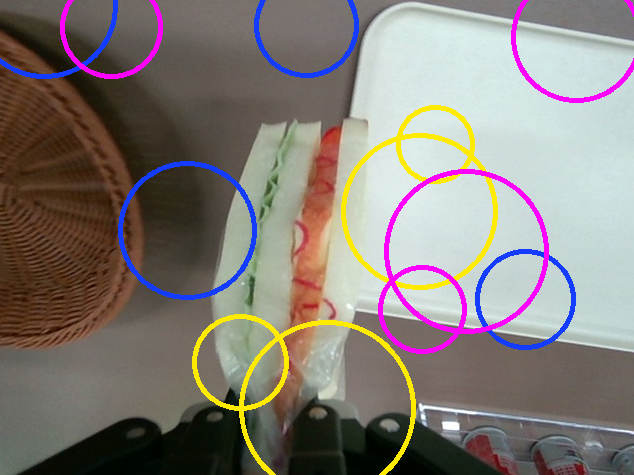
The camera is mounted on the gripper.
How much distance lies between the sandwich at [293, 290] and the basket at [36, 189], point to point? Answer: ~13.7 inches.
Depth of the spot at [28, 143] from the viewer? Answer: ~14.4 inches.
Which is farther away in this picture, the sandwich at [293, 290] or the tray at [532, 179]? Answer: The tray.
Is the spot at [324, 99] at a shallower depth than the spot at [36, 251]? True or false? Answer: True.
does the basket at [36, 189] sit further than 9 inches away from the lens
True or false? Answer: True.
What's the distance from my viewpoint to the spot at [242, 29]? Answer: ~13.0 inches.
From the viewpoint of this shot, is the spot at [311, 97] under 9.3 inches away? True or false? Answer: False.
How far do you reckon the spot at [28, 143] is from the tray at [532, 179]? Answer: ~16.5 inches.
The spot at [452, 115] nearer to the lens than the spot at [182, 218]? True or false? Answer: True.
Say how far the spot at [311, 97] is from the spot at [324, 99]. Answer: ~0.4 inches.
